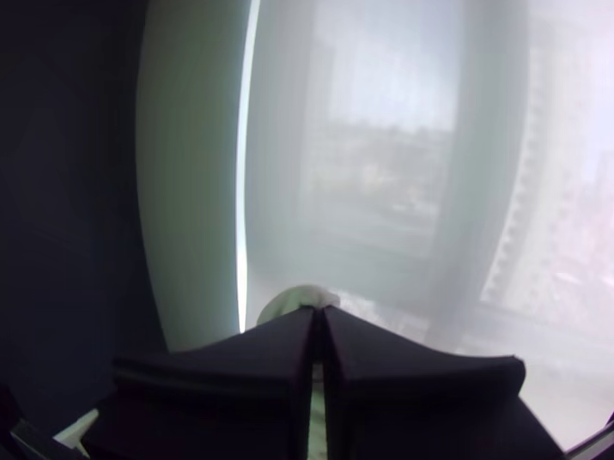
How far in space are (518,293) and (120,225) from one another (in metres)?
1.228

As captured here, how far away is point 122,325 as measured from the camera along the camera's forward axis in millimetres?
984

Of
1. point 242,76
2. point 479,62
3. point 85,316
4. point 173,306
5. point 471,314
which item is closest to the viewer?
point 479,62

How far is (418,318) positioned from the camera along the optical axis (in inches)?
23.31

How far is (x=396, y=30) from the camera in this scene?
18.28 inches

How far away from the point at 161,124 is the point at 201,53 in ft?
0.919

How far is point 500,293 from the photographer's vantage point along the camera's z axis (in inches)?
19.57

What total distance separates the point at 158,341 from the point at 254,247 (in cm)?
82.2

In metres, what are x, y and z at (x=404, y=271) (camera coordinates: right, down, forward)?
(0.199, 0.085, 0.583)

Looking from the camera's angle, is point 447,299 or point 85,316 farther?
point 85,316

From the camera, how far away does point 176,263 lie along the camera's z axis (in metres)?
0.981

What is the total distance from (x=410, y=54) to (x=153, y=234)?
3.352ft

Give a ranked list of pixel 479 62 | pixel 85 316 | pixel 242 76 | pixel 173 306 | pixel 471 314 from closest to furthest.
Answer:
pixel 479 62
pixel 471 314
pixel 242 76
pixel 85 316
pixel 173 306

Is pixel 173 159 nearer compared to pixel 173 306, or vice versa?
pixel 173 159

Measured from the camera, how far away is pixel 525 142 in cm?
40.7

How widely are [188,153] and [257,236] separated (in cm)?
34.0

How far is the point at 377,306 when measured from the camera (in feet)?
2.075

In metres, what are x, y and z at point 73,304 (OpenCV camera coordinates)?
(-0.823, 0.254, 0.776)

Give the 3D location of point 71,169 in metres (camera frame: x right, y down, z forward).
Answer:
(-0.771, -0.201, 0.728)

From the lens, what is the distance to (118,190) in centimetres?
92.3

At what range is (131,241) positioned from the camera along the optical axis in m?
1.007

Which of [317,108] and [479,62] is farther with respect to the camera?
[317,108]

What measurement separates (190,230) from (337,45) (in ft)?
2.237
